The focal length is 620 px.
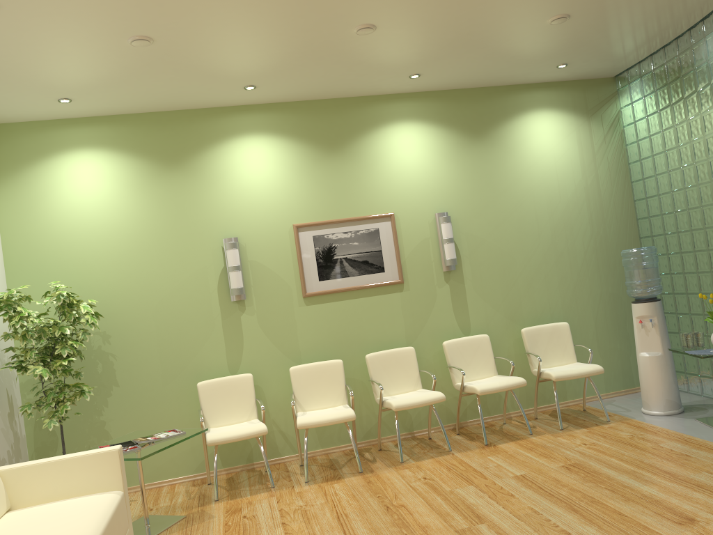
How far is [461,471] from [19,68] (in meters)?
4.35

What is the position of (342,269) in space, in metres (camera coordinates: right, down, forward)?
(-0.14, 0.02, 5.91)

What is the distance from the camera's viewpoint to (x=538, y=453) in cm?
492

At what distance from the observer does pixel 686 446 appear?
462 centimetres

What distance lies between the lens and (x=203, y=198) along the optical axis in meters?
5.68

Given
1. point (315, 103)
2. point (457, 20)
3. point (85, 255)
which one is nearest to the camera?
point (457, 20)

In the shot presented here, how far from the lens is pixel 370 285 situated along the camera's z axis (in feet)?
19.5

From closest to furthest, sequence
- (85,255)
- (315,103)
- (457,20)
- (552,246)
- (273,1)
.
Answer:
(273,1) < (457,20) < (85,255) < (315,103) < (552,246)

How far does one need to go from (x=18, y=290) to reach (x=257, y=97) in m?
2.69

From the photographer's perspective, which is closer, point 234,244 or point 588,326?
point 234,244

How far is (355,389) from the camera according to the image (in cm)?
588

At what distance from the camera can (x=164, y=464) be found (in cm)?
550

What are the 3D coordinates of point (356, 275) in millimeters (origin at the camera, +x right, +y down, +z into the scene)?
(-3, 77, 5938)

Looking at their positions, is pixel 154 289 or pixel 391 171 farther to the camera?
pixel 391 171

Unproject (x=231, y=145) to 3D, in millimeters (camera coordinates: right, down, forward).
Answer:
(-1166, -1134, 5763)

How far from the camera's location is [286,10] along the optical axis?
3.97m

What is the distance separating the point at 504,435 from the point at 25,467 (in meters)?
3.82

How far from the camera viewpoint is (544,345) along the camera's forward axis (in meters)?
6.04

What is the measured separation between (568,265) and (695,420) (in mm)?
1895

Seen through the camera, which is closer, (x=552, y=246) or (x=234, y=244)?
(x=234, y=244)

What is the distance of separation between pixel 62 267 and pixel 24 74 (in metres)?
1.72

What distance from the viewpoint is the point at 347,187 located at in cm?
597

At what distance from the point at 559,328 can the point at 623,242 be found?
1.28 m
